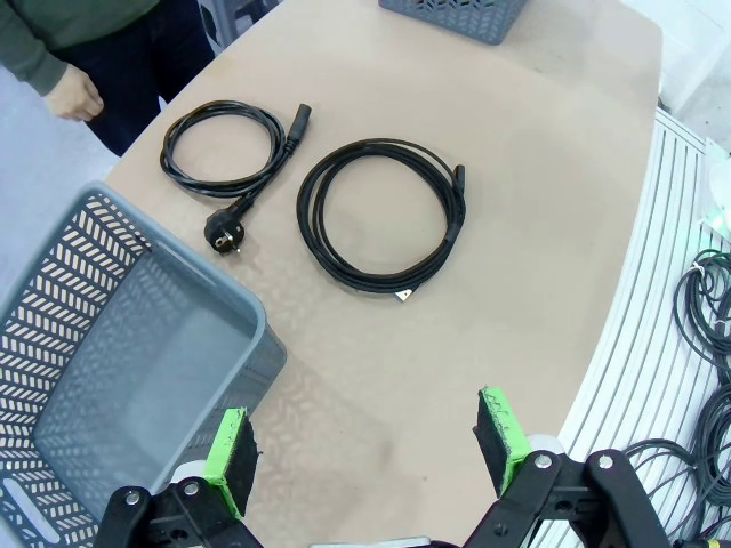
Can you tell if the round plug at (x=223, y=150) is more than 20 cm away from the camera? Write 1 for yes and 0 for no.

1

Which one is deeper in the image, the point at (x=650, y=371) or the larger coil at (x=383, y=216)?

the point at (x=650, y=371)

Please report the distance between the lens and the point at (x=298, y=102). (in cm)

46.0 cm

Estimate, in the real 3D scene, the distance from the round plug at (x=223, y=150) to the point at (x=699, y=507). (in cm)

86.0 cm

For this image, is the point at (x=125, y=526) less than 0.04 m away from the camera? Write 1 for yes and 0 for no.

0

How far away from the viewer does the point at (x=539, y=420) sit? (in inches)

14.1 in

